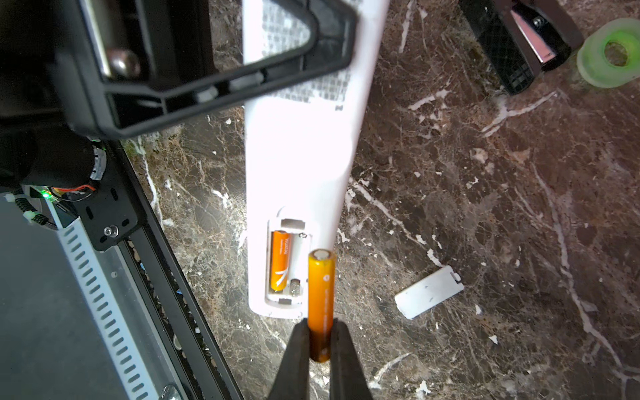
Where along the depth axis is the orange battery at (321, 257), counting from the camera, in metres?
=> Roughly 0.080 m
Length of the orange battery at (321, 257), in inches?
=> Roughly 1.6 in
